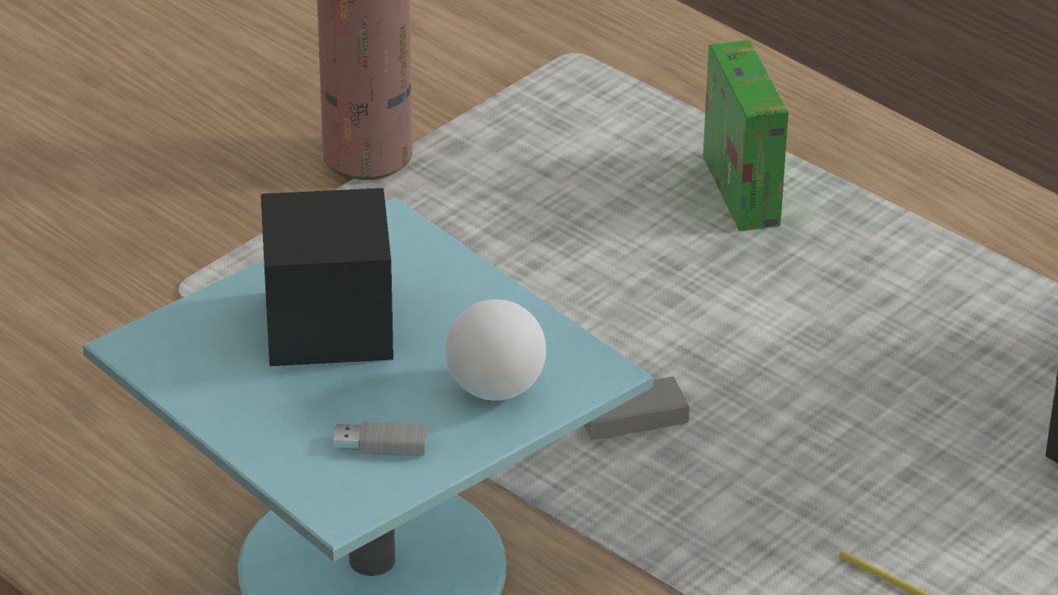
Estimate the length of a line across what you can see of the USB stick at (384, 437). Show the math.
Real span ≈ 4.3 cm
Opposite edges: (334, 435), (426, 439)
Apparent span = √((426 - 334)² + (439 - 435)²) = 92 px
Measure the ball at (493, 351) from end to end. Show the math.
Real span ≈ 4.6 cm
Opposite edges: (467, 391), (523, 308)
Apparent span = √((523 - 467)² + (391 - 308)²) = 100 px
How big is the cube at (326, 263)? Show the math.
Real span ≈ 8.2 cm
Opposite edges: (323, 191), (332, 362)
Apparent span = √((332 - 323)² + (362 - 191)²) = 171 px
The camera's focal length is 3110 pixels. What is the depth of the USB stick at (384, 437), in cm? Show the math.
Depth = focal length × real span / apparent span = 3110 × 4.3 / 92 = 145.4 cm
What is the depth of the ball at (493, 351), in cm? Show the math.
Depth = focal length × real span / apparent span = 3110 × 4.6 / 100 = 143.1 cm
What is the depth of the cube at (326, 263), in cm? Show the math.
Depth = focal length × real span / apparent span = 3110 × 8.2 / 171 = 149.1 cm
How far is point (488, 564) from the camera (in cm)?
154.8
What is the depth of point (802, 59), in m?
3.283
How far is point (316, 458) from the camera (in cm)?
141.4
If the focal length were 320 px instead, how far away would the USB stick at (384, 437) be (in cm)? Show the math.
Depth = focal length × real span / apparent span = 320 × 4.3 / 92 = 15.0 cm
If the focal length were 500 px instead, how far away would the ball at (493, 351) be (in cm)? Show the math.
Depth = focal length × real span / apparent span = 500 × 4.6 / 100 = 23.0 cm
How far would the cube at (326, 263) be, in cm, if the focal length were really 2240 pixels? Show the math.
Depth = focal length × real span / apparent span = 2240 × 8.2 / 171 = 107.4 cm
